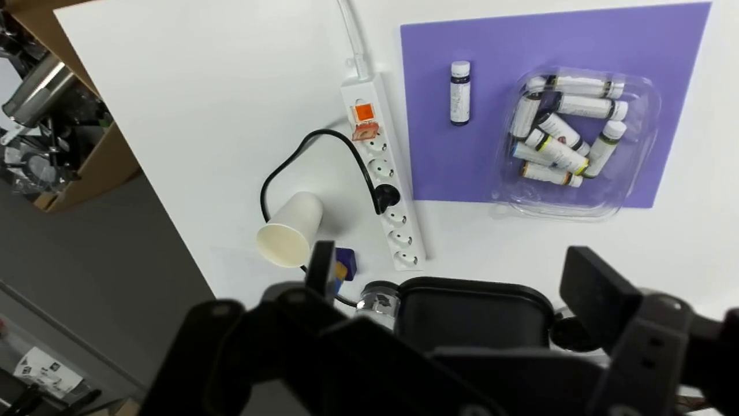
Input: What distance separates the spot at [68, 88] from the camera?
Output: 45.9 inches
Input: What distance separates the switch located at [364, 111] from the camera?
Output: 22.1 inches
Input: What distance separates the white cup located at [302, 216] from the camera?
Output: 26.1 inches
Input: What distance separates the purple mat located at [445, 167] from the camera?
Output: 24.7 inches
